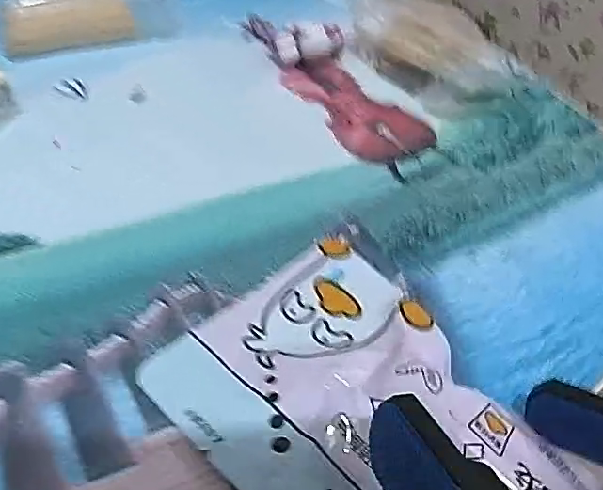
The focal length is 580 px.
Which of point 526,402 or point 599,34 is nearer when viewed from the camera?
point 526,402

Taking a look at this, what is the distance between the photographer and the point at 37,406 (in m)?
0.13

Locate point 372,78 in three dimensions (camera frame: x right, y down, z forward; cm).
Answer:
(3.6, -7.6, 26.4)

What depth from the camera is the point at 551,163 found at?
23.9 centimetres

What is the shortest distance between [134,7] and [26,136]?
0.302 feet

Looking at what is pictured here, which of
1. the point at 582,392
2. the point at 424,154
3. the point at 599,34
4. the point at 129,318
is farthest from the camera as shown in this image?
the point at 599,34

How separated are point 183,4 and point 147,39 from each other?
50 millimetres

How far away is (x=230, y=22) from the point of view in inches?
11.41

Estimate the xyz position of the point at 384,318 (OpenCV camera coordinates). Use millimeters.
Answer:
(23, 20, 159)

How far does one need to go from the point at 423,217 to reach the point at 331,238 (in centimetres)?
3.7

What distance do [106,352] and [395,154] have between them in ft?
0.44

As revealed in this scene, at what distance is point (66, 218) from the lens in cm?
17.6

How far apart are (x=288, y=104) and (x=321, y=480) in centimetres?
15.7

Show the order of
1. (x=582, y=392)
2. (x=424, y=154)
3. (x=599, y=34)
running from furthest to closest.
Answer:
(x=599, y=34)
(x=424, y=154)
(x=582, y=392)

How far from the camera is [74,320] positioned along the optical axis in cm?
15.0

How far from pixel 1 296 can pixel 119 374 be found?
0.148 ft

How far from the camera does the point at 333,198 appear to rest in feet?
0.66

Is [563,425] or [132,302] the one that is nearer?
[563,425]

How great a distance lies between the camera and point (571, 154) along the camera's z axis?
0.25 meters

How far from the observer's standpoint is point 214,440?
0.13 meters

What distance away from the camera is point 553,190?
8.85 inches

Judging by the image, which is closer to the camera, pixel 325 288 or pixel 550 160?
pixel 325 288

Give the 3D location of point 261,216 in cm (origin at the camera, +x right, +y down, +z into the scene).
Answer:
(-1.3, -0.9, 19.0)
